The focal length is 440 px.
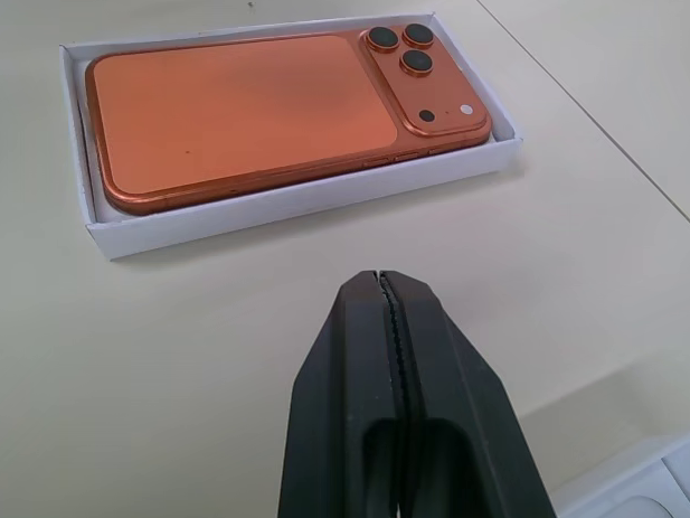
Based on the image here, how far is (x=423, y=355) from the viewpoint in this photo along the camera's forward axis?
67mm

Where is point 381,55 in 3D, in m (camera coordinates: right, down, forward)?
(0.018, -0.100, 0.216)

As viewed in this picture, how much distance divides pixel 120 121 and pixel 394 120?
0.370 feet

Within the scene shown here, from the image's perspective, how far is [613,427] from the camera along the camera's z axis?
0.16 metres

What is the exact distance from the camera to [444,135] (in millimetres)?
198

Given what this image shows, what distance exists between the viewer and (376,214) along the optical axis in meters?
0.20

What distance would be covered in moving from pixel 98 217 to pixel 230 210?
4.8 centimetres

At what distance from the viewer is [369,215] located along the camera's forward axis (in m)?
0.20

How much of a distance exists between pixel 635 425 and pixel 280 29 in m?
0.23

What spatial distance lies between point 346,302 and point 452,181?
0.15 m

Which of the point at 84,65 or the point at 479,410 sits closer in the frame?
the point at 479,410

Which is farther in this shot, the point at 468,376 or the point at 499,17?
the point at 499,17

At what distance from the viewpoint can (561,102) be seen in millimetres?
263

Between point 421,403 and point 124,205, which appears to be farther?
point 124,205

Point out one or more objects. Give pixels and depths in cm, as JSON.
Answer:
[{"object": "white box", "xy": [267, 206], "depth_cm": 17.2}]

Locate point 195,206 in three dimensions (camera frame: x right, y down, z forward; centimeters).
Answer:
(-5.5, -1.9, 16.0)

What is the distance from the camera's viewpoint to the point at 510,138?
21.6 cm

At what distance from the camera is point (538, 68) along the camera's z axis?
277 millimetres
